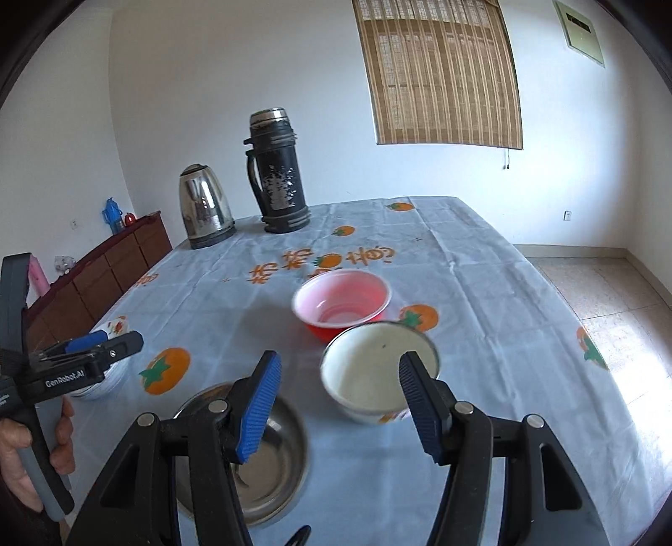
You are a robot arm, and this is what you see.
Check: the surface at column 163, row 217 nearer than 1.5 meters to camera? Return JSON.
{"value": false}
Work out which of the surface at column 537, row 274 and the surface at column 335, row 107 is closer to the camera. Return JSON.
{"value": "surface at column 537, row 274"}
How far does the surface at column 274, row 190 lie from the point of view of this shot in meters? Return JSON.
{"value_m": 0.60}
Is the surface at column 340, row 110 more than 3 meters from where the picture was taken? Return JSON.
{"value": false}
